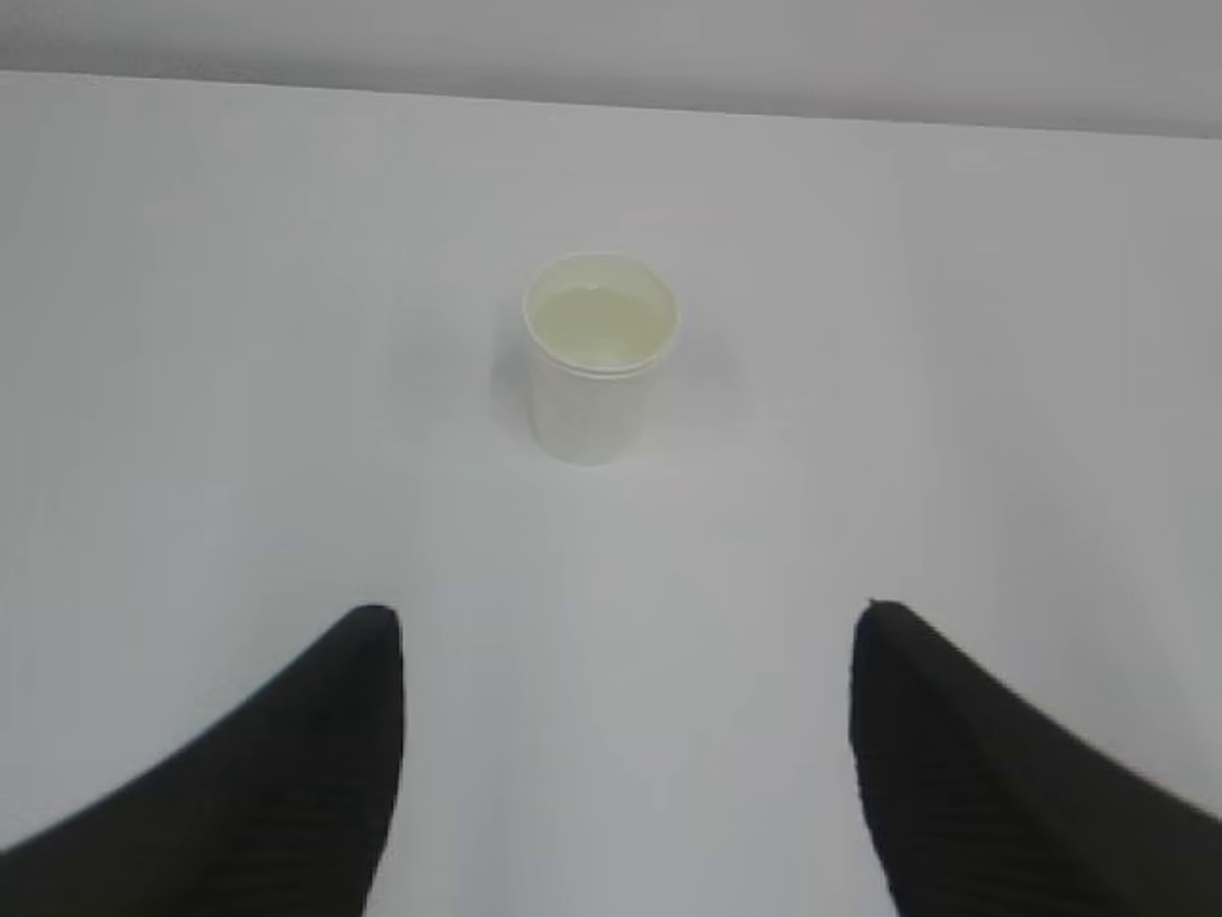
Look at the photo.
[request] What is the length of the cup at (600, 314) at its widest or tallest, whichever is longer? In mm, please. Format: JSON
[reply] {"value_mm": 100}
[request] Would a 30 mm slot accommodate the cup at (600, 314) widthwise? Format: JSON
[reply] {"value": false}
